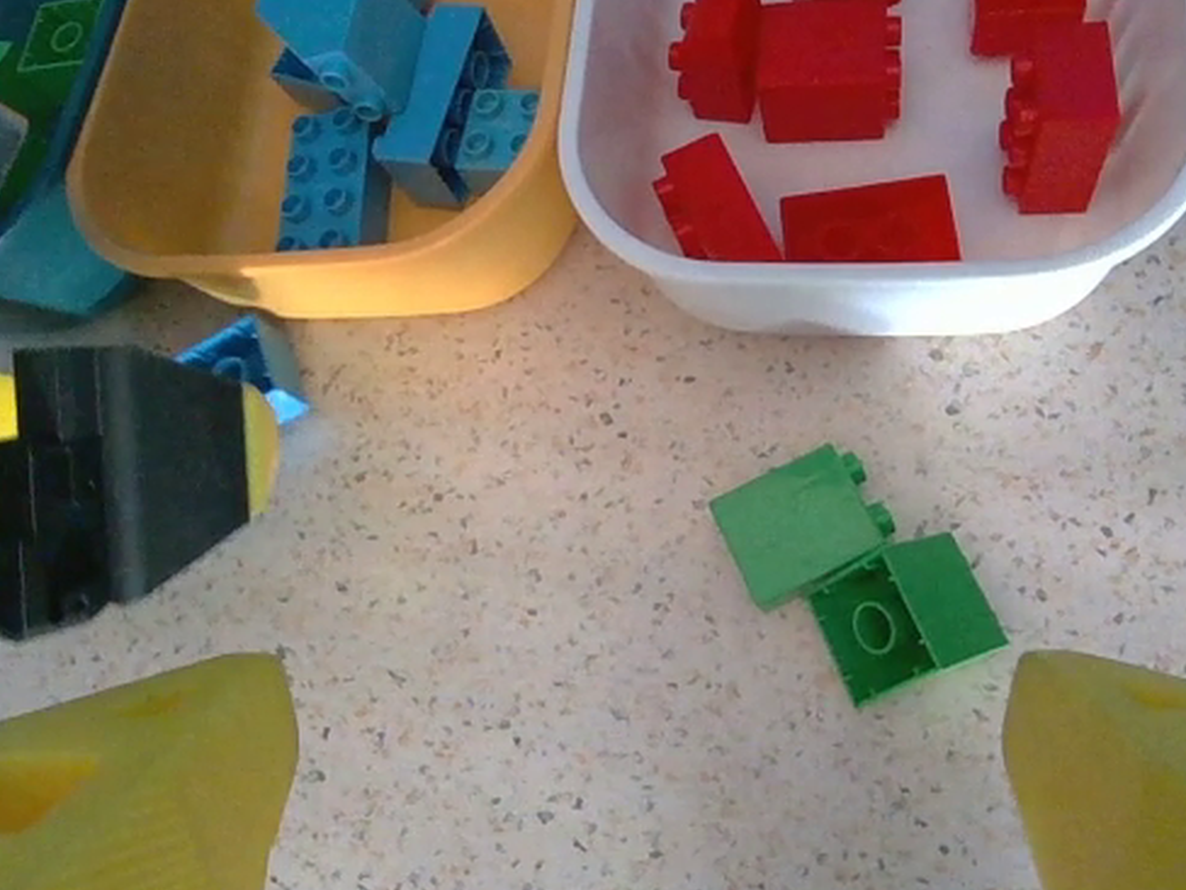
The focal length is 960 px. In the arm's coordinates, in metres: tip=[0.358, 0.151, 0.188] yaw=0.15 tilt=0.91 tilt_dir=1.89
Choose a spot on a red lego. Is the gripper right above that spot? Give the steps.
Red lego: at (1063, 100)
Spot straight below the gripper: (791, 751)
Error right in the picture ≈ 0.087 m
Error up in the picture ≈ 0.155 m
Picture right, in the arm's axes = (cos(yaw), sin(yaw)) = (cos(0.15), sin(0.15)) = (0.989, 0.149)
Picture up, in the arm's axes = (-sin(yaw), cos(yaw)) = (-0.149, 0.989)
Move = error right · picture right + error up · picture up = 0.087 · (0.989, 0.149) + 0.155 · (-0.149, 0.989) = (0.063, 0.166) m
Target = tip + move = (0.358, 0.151) + (0.063, 0.166) = (0.421, 0.317) m
Distance to move = √(0.063² + 0.166²) = 0.178 m
Lined up (within 0.02 m)? 0.178 ≥ 0.02, so no
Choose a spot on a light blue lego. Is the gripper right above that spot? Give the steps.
Light blue lego: at (465, 59)
Spot straight below the gripper: (791, 751)
Error right in the picture ≈ -0.089 m
Error up in the picture ≈ 0.215 m
Picture right, in the arm's axes = (cos(yaw), sin(yaw)) = (cos(0.15), sin(0.15)) = (0.989, 0.149)
Picture up, in the arm's axes = (-sin(yaw), cos(yaw)) = (-0.149, 0.989)
Move = error right · picture right + error up · picture up = -0.089 · (0.989, 0.149) + 0.215 · (-0.149, 0.989) = (-0.120, 0.199) m
Target = tip + move = (0.358, 0.151) + (-0.120, 0.199) = (0.238, 0.350) m
Distance to move = √((-0.120)² + 0.199²) = 0.232 m
Lined up (within 0.02 m)? 0.232 ≥ 0.02, so no
